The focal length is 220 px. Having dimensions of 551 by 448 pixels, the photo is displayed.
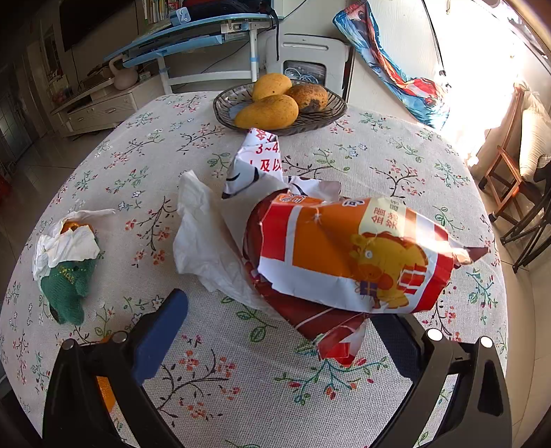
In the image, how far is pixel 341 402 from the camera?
7.4 centimetres

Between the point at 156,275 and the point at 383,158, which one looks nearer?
the point at 156,275

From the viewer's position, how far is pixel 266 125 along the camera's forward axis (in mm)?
183

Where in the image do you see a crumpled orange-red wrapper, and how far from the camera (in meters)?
(350, 255), 0.075 meters

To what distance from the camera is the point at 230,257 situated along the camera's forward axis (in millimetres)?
104

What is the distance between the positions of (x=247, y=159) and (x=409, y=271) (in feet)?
0.273

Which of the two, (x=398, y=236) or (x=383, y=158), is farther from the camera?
(x=383, y=158)

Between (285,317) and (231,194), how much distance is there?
6.1 centimetres

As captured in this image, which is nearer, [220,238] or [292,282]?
[292,282]

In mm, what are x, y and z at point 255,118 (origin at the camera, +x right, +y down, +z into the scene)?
(-18, -97, 182)

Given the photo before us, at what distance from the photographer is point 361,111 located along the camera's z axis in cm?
23.3

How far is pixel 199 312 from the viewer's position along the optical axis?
0.342ft

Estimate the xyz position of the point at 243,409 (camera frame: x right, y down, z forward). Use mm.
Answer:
(-16, 88, 74)

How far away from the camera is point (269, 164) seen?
10.5 cm

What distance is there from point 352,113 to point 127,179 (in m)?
0.261

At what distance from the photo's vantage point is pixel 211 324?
10.0 centimetres

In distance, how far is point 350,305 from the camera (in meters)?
0.079

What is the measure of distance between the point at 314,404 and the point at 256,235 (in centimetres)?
8.5
